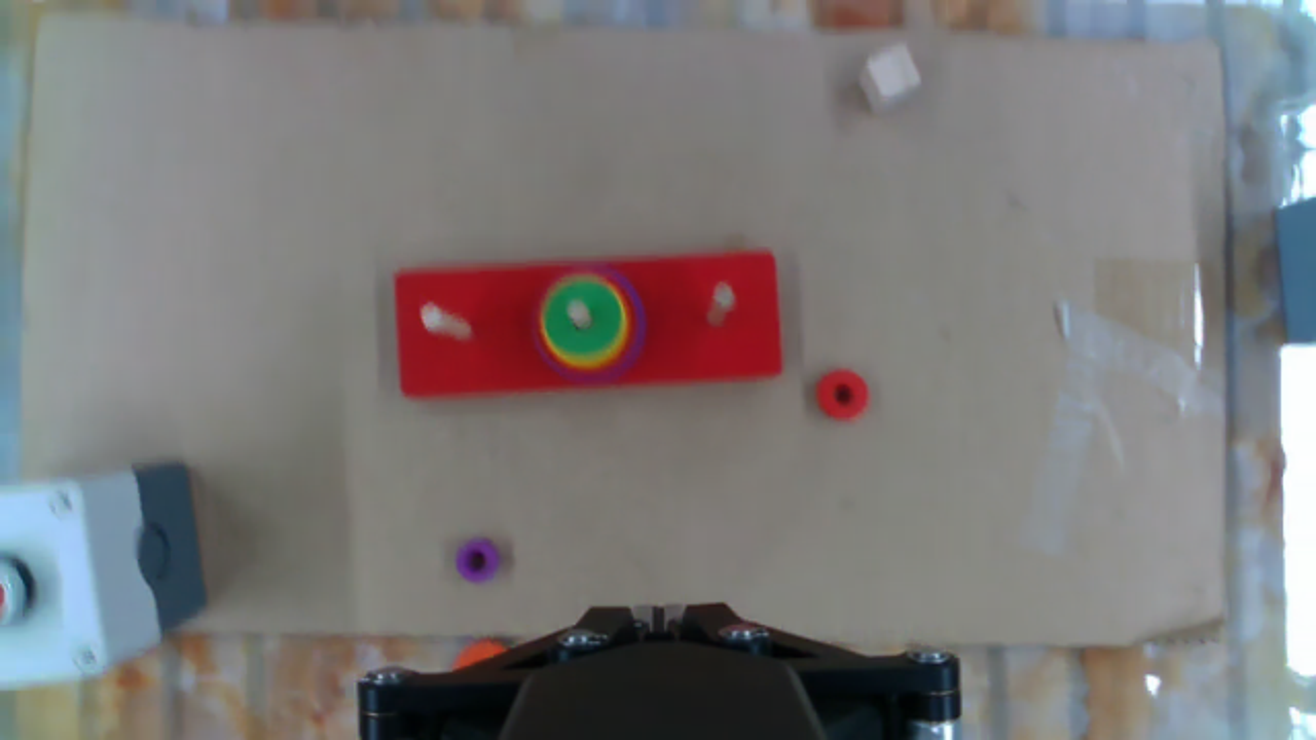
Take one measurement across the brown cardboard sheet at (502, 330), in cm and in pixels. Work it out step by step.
True size ≈ 57.3 cm
Edges: (28, 321), (1216, 346)
Size in pixels = √((1216 − 28)² + (346 − 321)²) = 1188 px
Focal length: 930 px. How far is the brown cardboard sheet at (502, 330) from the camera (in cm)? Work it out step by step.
Distance from the camera = focal length × true size / size in pixels = 930 × 57.3 / 1188 = 44.9 cm
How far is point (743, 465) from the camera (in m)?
0.448
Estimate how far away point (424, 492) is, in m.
0.445
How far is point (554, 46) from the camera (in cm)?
45.1
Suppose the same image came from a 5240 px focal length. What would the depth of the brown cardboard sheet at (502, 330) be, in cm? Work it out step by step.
Distance from the camera = focal length × true size / size in pixels = 5240 × 57.3 / 1188 = 252.7 cm
